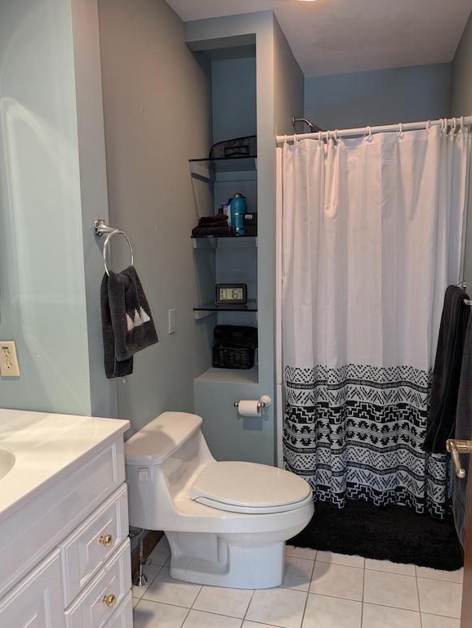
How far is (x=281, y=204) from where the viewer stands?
2.47 m

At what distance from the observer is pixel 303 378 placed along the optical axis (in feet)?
8.21

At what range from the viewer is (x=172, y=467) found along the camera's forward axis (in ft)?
6.38

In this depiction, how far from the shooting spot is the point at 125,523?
1528mm

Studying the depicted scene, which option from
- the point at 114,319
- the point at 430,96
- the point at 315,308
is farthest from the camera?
the point at 430,96

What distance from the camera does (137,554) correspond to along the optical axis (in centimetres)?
209

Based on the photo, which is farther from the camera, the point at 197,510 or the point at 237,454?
the point at 237,454

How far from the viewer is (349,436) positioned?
257 centimetres

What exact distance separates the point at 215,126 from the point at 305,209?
896mm

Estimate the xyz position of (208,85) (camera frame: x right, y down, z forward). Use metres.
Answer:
(-0.16, -1.33, 2.85)

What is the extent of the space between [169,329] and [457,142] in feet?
5.26

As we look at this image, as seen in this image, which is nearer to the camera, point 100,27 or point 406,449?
point 100,27

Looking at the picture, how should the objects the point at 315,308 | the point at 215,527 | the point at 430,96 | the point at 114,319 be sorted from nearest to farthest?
the point at 114,319
the point at 215,527
the point at 315,308
the point at 430,96

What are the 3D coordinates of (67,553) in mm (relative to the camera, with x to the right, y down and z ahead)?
(-436, 620, 1231)

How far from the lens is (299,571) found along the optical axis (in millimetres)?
2075

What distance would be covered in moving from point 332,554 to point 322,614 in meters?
0.37

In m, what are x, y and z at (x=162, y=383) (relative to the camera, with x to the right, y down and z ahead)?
(-0.34, 0.33, 2.26)

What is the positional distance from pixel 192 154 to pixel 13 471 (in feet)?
6.26

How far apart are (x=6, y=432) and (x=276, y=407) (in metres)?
1.44

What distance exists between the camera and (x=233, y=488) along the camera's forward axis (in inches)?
75.6

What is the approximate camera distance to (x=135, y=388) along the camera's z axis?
2008mm

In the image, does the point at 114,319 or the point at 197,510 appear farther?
the point at 197,510

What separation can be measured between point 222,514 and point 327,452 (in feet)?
2.95
